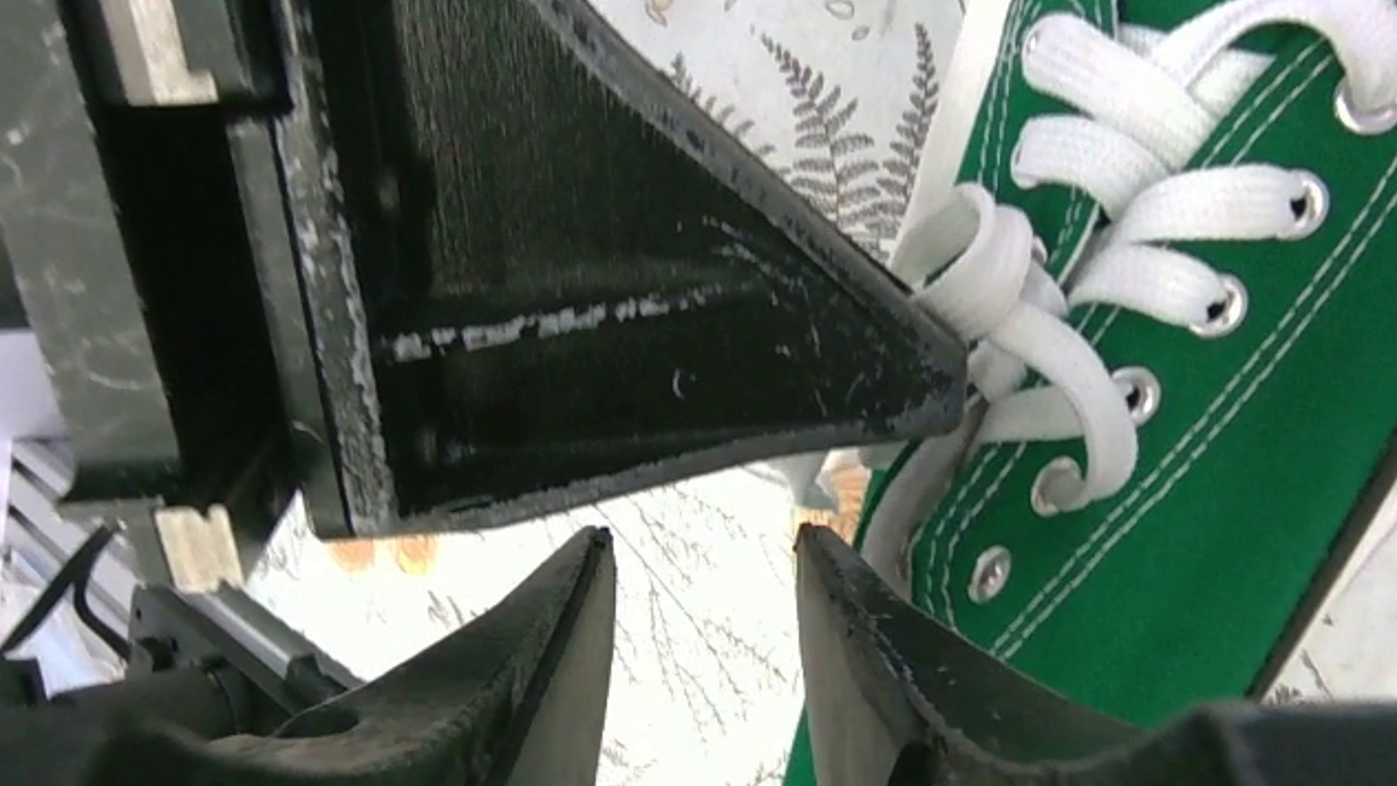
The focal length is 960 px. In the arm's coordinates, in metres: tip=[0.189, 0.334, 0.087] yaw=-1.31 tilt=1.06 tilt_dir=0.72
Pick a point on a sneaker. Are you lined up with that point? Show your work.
Sneaker: pixel (1274, 140)
Spot straight below the gripper: (703, 549)
Offset right in the picture ≈ 0.074 m
Offset up in the picture ≈ 0.059 m
Picture right, in the arm's axes = (cos(yaw), sin(yaw)) = (cos(-1.31), sin(-1.31)) = (0.258, -0.966)
Picture up, in the arm's axes = (-sin(yaw), cos(yaw)) = (0.966, 0.258)
Move = offset right · picture right + offset up · picture up = 0.074 · (0.258, -0.966) + 0.059 · (0.966, 0.258) = (0.076, -0.056) m
Goal = tip + move = (0.189, 0.334) + (0.076, -0.056) = (0.265, 0.278) m
Distance to move = √(0.076² + (-0.056)²) = 0.094 m
Lined up (within 0.02 m)? 0.094 ≥ 0.02, so no
